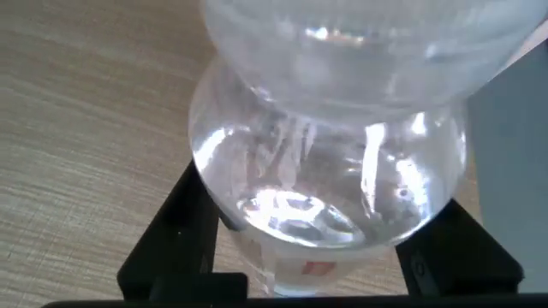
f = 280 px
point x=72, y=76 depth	0.228 metres
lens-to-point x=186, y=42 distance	0.264 metres
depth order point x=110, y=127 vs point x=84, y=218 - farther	Point x=110, y=127
